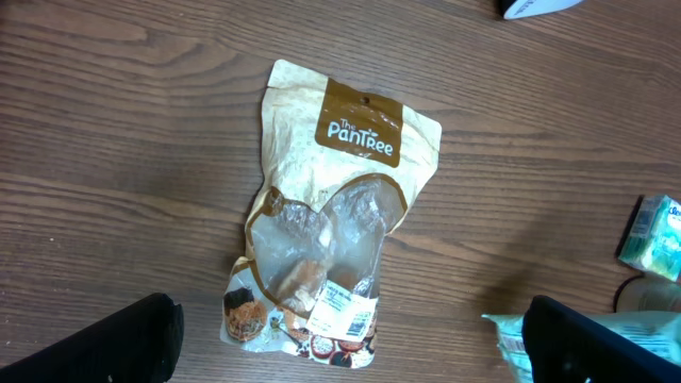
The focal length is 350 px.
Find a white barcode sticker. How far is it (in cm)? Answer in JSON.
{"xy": [342, 315], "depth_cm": 26.6}
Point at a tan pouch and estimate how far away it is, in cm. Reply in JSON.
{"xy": [351, 145], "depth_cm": 26.2}
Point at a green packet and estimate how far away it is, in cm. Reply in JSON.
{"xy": [651, 249], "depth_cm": 34.2}
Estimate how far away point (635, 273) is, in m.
0.37
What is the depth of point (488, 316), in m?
0.32
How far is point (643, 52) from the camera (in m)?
0.36
